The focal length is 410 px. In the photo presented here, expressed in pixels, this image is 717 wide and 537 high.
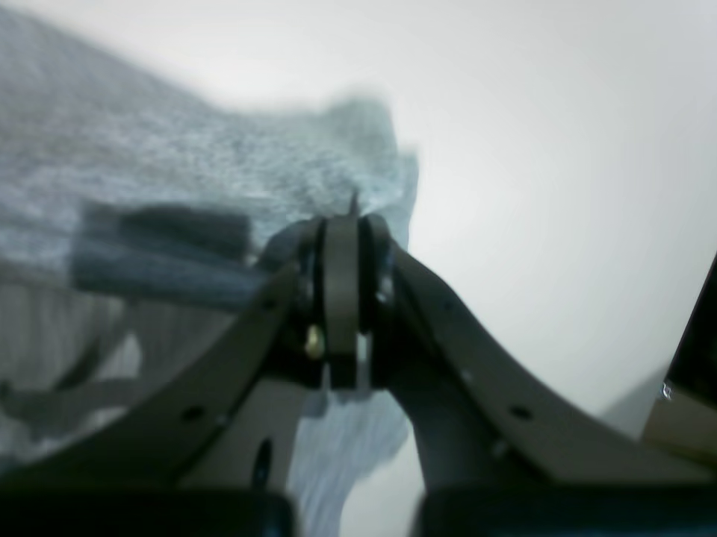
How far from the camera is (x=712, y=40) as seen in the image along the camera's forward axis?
0.934 feet

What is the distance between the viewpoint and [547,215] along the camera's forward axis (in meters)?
0.258

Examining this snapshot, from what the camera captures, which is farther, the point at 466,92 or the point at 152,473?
the point at 466,92

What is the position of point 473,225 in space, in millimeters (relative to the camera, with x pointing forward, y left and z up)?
(238, -68, 25)

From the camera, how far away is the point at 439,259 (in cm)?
23.2

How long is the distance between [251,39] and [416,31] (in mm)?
84

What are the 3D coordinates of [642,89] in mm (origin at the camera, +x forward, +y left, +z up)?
(268, -195, 123)

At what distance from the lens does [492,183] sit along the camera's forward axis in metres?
0.238

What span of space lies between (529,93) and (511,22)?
40mm

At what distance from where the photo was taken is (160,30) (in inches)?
6.32

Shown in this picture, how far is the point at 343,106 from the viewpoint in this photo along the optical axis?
0.627 feet

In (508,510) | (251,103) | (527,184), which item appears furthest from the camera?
(527,184)

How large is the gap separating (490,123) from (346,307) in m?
0.182

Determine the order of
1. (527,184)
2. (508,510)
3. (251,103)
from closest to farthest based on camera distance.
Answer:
(508,510), (251,103), (527,184)

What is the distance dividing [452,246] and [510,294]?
57 millimetres

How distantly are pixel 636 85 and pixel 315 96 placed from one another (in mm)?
228

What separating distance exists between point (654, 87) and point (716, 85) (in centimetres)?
7.5

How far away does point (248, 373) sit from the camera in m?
0.067

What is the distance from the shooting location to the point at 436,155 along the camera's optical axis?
0.220 meters

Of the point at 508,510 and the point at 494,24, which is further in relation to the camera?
the point at 494,24

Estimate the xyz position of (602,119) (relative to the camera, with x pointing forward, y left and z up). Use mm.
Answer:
(259, -161, 98)

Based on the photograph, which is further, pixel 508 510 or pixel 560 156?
pixel 560 156

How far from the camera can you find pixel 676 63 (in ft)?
0.902
